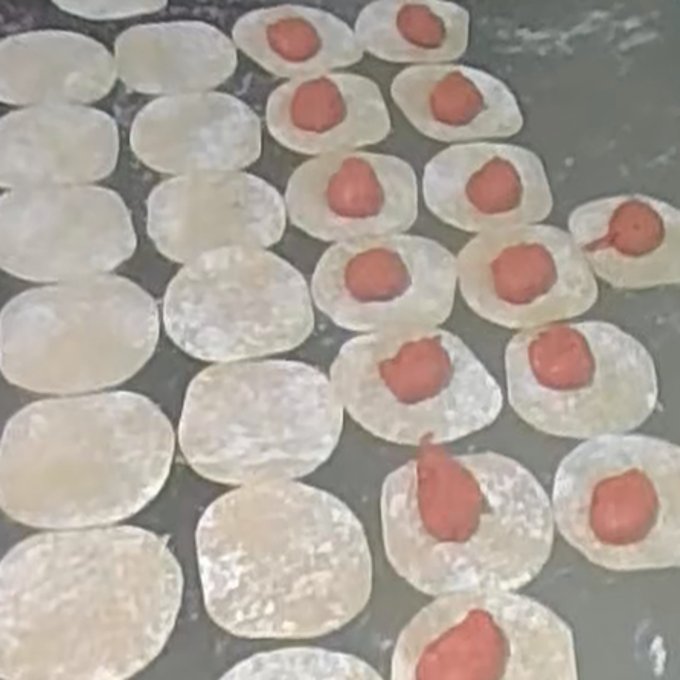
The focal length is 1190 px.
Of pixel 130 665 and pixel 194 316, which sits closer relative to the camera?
pixel 130 665

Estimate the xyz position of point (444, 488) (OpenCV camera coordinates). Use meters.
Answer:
(0.052, 0.073, 0.592)

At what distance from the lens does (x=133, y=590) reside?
57.0 cm

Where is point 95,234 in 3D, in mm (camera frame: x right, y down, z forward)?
(-147, -64, 717)

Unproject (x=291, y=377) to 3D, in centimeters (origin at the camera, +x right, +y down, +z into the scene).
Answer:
(-2.6, 2.0, 66.2)

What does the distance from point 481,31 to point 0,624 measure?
1.836 ft

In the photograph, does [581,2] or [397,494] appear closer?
[397,494]

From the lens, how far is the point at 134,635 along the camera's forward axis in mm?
555

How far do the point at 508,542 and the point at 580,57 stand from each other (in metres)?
0.434

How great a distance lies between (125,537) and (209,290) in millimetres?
169

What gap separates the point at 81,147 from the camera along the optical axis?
76.8 centimetres

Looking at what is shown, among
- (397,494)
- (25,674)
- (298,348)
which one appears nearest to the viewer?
(25,674)

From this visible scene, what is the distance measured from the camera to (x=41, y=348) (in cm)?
66.2

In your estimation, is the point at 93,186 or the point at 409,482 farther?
the point at 93,186

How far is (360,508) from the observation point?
608 mm

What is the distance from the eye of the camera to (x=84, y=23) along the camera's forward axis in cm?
86.2

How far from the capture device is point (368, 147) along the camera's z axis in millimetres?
788

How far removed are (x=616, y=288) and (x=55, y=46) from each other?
0.432 meters

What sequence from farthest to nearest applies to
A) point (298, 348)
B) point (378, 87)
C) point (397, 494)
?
point (378, 87) → point (298, 348) → point (397, 494)

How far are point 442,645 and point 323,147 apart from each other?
36.6 cm

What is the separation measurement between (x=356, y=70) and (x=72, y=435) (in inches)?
14.20

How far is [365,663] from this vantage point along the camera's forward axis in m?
0.551

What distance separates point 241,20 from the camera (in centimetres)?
86.0
